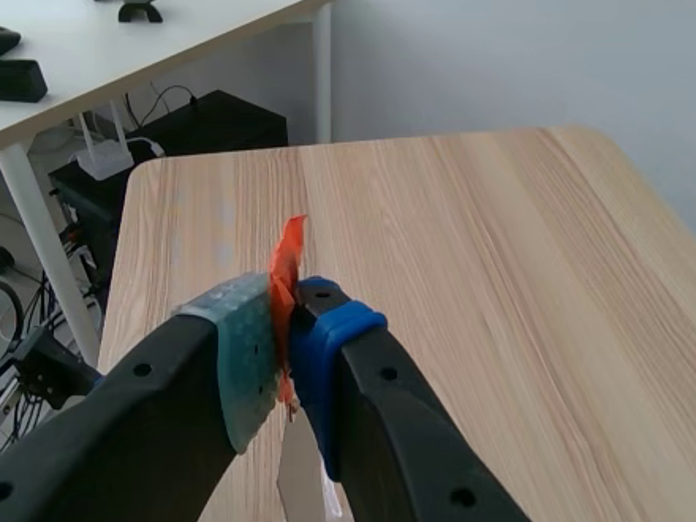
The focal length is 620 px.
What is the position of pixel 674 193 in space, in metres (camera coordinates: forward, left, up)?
(0.969, -0.510, 0.105)

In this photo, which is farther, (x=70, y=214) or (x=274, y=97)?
(x=274, y=97)

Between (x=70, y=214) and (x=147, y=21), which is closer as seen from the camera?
(x=147, y=21)

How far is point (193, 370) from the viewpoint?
0.093m

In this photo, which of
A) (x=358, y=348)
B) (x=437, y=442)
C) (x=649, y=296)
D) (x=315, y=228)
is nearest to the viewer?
(x=437, y=442)

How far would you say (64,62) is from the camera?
3.175ft

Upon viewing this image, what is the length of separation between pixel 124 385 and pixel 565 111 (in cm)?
104.9

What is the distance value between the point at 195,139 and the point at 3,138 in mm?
494

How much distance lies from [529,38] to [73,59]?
2.375ft

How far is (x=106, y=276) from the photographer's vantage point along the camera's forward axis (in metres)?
1.260

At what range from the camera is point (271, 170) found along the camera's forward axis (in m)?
0.748

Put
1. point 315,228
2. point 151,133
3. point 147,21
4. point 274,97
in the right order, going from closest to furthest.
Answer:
point 315,228 < point 147,21 < point 151,133 < point 274,97

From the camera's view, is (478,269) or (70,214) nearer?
(478,269)

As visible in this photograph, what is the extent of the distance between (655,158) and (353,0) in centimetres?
62.3

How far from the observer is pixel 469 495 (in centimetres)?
6.6

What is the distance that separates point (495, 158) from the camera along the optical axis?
0.762m

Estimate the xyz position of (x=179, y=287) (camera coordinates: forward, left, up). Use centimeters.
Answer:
(60.2, 16.4, -2.6)

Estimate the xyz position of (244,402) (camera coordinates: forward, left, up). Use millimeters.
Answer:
(113, 19, -26)

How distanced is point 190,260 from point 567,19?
691 mm

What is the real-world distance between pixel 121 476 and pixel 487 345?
0.495 m

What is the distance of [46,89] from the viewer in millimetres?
895

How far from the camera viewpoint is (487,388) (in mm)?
511

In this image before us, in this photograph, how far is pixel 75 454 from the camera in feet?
0.226
